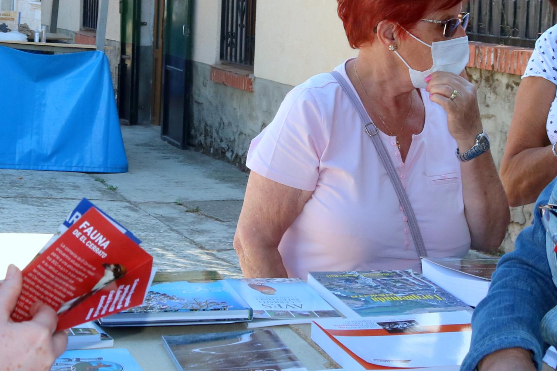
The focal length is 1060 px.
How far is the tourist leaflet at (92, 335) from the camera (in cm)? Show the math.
Opposite edges: (67, 343), (113, 340)
Physical size ≈ 10.3 cm
Apparent size = sqrt((113 - 67)^2 + (343 - 340)^2) = 46 px
Distance from the camera = focal length * physical size / apparent size = 1060 * 10.3 / 46 = 237.3 cm
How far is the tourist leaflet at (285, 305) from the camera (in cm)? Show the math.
Opposite edges: (227, 279), (343, 318)
Physical size ≈ 30.8 cm
Apparent size = sqrt((343 - 227)^2 + (318 - 279)^2) = 122 px
Distance from the camera = focal length * physical size / apparent size = 1060 * 30.8 / 122 = 267.6 cm
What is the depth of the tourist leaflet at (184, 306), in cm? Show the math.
Opposite edges: (101, 318), (251, 310)
Physical size ≈ 36.2 cm
Apparent size = sqrt((251 - 101)^2 + (318 - 310)^2) = 150 px
Distance from the camera = focal length * physical size / apparent size = 1060 * 36.2 / 150 = 255.8 cm
